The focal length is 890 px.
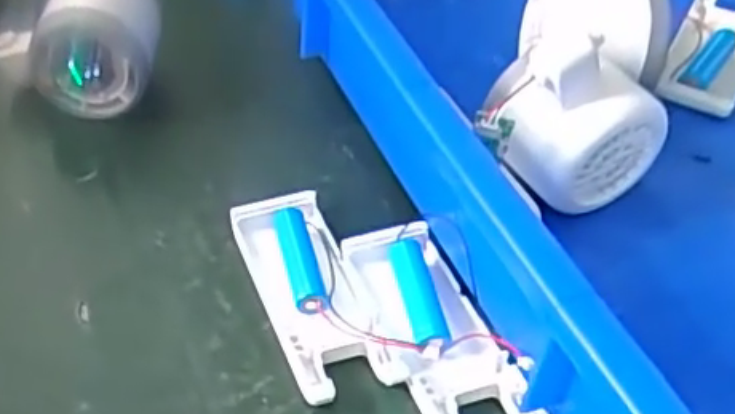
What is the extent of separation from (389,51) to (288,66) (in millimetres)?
120

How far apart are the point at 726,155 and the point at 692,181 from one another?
0.102 feet

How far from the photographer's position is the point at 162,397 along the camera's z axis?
0.327 metres

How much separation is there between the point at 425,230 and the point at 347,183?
5.4 cm

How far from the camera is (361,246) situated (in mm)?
379

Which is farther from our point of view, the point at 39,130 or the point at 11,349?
the point at 39,130

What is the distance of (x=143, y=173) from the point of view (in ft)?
1.353

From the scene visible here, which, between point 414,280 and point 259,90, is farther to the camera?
point 259,90

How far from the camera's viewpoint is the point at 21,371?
33.1 centimetres

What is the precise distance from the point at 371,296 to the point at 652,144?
0.429 feet

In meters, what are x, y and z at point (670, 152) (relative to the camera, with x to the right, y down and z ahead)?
(0.134, -0.023, 0.430)

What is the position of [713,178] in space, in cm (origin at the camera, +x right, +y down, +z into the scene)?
(15.3, -1.2, 43.1)

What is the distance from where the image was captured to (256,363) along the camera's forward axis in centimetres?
34.4

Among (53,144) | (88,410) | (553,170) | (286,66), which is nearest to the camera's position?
(88,410)

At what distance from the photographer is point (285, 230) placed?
387 mm

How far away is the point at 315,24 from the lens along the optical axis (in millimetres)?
432

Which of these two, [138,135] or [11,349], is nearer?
[11,349]

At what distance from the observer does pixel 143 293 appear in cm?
36.2

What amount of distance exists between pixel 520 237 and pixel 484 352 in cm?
7.7

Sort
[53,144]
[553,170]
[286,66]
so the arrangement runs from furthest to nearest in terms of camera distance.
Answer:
[286,66]
[53,144]
[553,170]

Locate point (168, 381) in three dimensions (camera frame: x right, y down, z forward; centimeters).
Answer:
(-7.7, 6.7, 33.3)

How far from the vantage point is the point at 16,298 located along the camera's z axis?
35.6 centimetres

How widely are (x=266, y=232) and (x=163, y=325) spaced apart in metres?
0.064
